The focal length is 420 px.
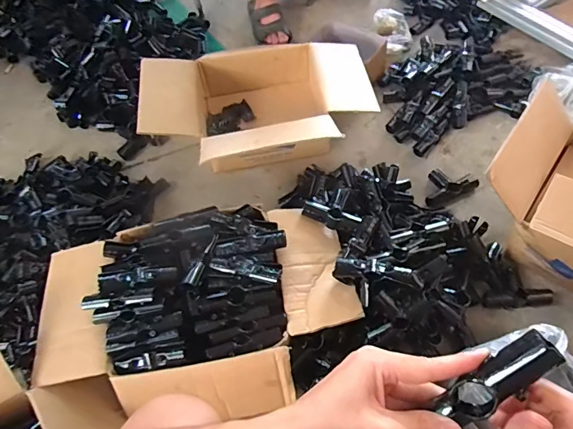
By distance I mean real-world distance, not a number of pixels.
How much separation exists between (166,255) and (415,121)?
72.6cm

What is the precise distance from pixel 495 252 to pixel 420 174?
0.281 metres

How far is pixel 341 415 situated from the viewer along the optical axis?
28.4 centimetres

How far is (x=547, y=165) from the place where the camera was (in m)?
0.877

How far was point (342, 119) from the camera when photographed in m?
1.134

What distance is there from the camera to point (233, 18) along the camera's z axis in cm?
137.5

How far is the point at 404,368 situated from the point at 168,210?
86.5 cm

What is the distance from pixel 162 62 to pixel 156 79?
0.061 meters

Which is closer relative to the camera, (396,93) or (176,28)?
(396,93)

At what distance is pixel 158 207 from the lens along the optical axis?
1060 mm

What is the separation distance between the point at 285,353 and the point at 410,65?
0.924m

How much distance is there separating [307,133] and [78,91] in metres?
0.735

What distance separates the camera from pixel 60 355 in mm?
728

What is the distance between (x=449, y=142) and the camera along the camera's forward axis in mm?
1094

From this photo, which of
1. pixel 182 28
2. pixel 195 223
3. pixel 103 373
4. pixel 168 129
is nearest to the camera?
pixel 103 373

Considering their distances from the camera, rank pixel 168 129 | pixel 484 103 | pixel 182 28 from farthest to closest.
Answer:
pixel 182 28, pixel 484 103, pixel 168 129

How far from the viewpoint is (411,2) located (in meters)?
1.386

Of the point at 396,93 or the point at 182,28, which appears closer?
the point at 396,93

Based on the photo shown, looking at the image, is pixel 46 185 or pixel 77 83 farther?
pixel 77 83

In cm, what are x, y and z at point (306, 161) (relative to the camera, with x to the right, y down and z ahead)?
(5.0, -13.3, 106.1)

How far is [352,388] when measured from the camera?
29.6 centimetres

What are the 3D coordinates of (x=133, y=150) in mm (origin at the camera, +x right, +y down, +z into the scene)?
(-410, -171, 1140)

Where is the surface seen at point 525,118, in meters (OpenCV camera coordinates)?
(0.481, -0.193, 0.835)
